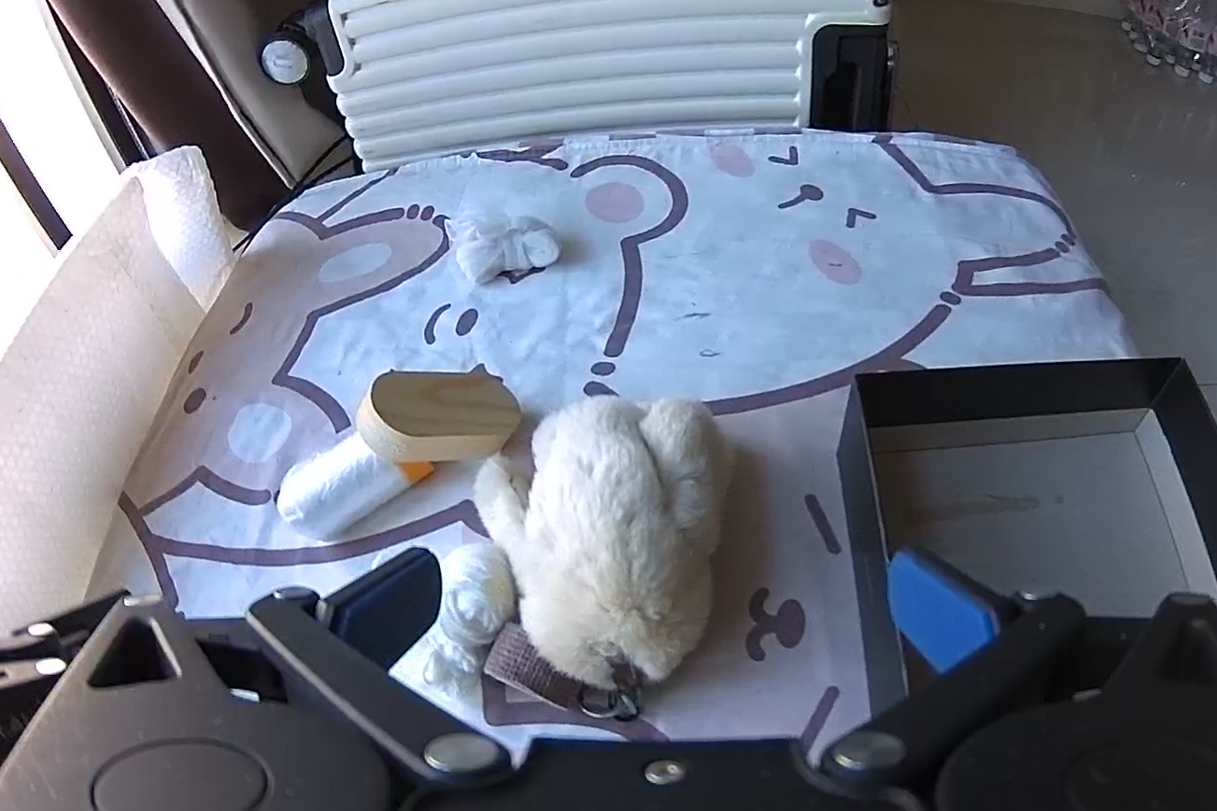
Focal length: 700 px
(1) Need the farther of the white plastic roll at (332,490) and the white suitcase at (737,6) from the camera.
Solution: It's the white suitcase.
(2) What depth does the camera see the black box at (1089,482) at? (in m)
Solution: Around 0.337m.
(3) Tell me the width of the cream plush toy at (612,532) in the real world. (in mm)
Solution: Maybe 95mm.
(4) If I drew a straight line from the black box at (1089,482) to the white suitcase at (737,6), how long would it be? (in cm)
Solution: Approximately 41.7cm.
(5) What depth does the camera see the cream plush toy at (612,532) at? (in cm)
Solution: 27.1cm, roughly.
